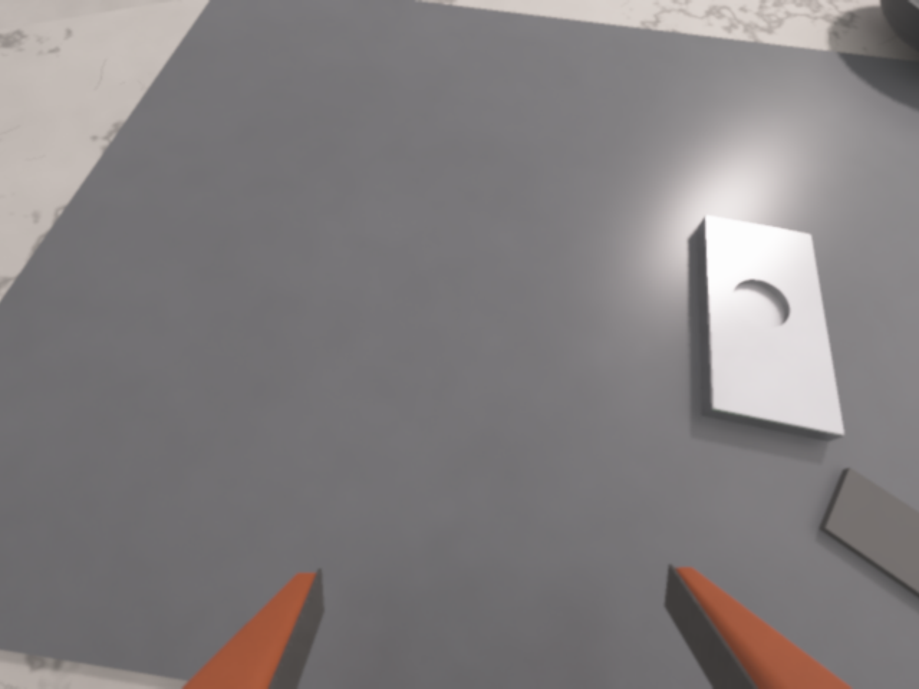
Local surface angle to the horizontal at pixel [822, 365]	0°
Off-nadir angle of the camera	26°
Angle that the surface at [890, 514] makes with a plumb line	90°
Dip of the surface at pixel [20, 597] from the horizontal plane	0°
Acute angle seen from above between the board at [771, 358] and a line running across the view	78°
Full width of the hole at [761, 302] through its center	2.4 cm
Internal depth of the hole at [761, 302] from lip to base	0.4 cm
